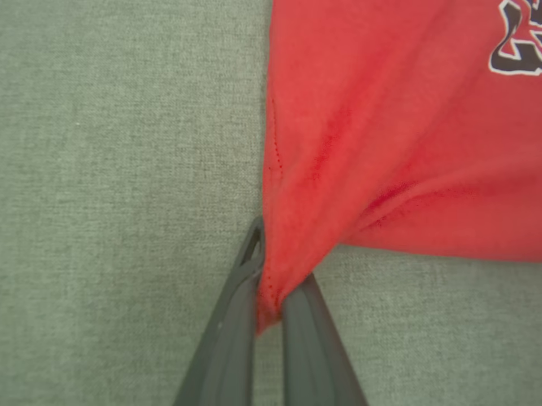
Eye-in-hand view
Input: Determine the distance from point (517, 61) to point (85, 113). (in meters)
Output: Roughly 0.195 m
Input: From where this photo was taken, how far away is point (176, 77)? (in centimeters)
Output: Roughly 11.4 cm
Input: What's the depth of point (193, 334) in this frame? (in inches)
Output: Roughly 3.6 in
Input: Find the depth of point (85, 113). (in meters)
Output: Roughly 0.105 m
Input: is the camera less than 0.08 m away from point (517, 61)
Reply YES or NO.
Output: NO
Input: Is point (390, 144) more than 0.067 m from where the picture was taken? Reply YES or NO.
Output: YES
